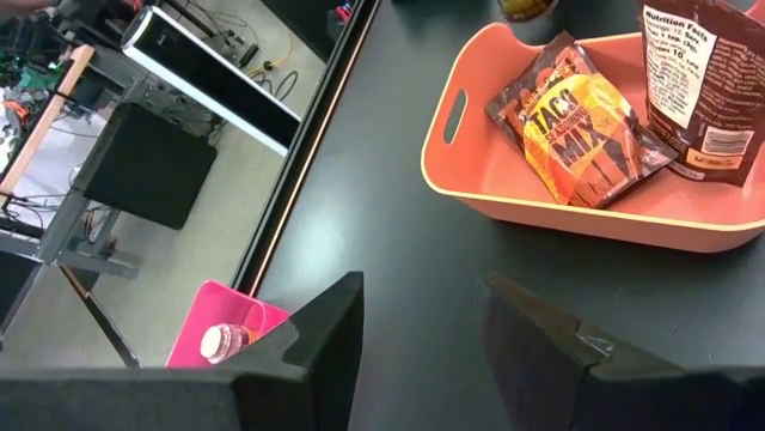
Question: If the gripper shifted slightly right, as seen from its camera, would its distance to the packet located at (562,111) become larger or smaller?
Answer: Smaller.

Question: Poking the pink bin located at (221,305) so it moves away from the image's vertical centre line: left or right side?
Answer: Right.

